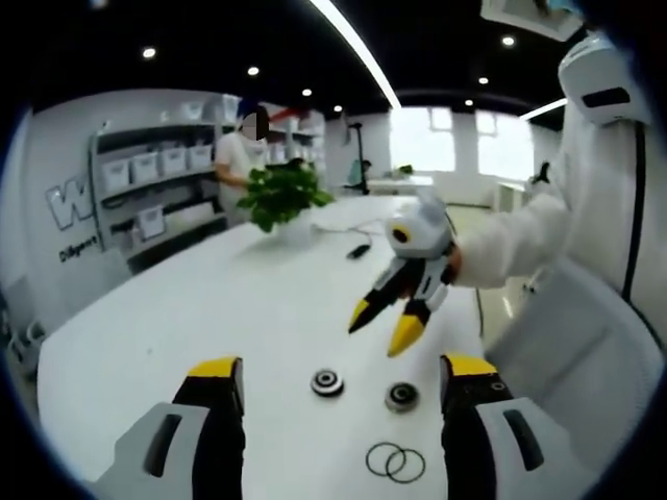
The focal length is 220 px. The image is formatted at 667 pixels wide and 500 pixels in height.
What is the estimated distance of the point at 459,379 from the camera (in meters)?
0.08

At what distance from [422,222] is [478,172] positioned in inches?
211.79

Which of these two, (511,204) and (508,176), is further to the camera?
(508,176)

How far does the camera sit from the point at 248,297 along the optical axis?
19.69 inches

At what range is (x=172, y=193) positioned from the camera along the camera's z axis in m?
2.04

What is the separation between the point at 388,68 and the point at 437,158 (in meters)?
2.36

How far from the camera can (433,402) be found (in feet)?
0.72

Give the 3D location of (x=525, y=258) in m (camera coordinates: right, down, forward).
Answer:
(0.306, 0.005, 0.267)

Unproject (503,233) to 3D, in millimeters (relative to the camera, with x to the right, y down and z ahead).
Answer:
(257, -34, 274)

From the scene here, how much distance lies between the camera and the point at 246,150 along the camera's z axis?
1.40 metres

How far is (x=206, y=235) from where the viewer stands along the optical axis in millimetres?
2467

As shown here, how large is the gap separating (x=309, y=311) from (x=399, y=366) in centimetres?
21.5

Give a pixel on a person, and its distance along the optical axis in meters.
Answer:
(241, 157), 1.361 meters

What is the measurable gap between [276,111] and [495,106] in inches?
194.99

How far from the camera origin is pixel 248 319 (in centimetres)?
42.1

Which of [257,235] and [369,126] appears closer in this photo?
[257,235]

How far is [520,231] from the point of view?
0.26 meters

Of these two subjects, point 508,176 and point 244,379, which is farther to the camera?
point 508,176
